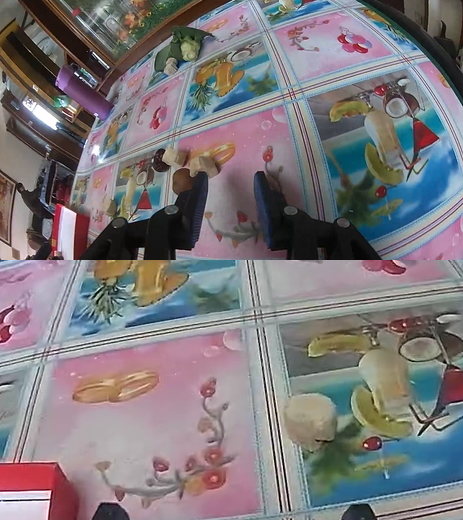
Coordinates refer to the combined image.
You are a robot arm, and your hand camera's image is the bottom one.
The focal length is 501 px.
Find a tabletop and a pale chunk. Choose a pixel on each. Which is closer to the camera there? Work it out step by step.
Tabletop: at (182, 357), depth ≈ 29.6 cm
Pale chunk: at (310, 418), depth ≈ 23.3 cm
Depths: 23.3 < 29.6
Answer: pale chunk
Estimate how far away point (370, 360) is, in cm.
27.4
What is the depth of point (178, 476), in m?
0.24
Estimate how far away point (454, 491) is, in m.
0.21
